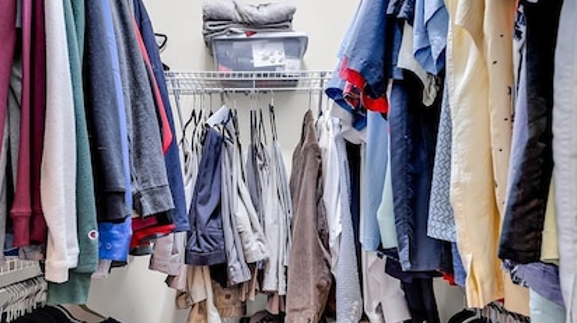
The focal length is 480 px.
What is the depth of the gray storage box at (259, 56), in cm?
179.3
